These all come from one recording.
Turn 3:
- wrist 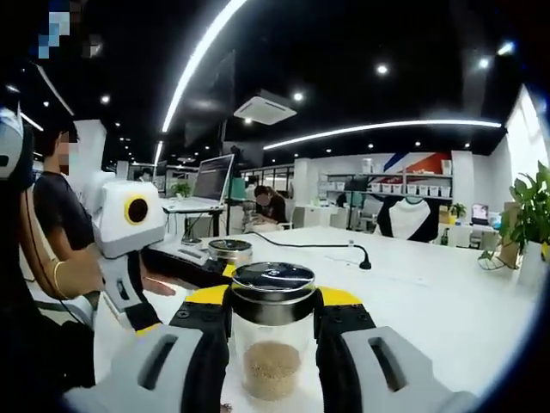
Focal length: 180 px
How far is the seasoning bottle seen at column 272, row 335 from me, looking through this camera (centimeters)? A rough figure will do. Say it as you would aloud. eight centimetres
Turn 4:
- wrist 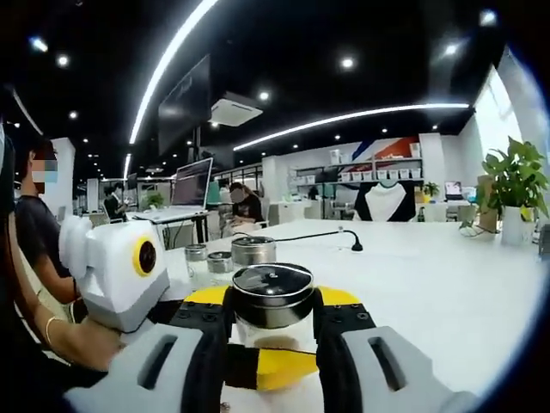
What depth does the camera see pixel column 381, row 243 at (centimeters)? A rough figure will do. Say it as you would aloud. fifty-four centimetres
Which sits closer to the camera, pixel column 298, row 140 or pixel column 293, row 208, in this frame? pixel column 293, row 208
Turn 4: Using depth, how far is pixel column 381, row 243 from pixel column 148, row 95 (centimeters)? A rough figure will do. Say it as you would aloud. three hundred thirteen centimetres
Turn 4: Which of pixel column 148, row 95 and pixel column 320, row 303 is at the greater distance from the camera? pixel column 148, row 95
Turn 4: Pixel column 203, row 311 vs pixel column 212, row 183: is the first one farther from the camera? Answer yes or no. no
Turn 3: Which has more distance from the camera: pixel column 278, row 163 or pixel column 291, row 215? pixel column 278, row 163
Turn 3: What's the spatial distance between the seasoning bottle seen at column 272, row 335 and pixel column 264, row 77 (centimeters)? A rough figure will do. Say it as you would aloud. three hundred thirty-two centimetres
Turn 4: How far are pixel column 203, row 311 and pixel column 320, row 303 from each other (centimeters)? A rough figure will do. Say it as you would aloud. six centimetres
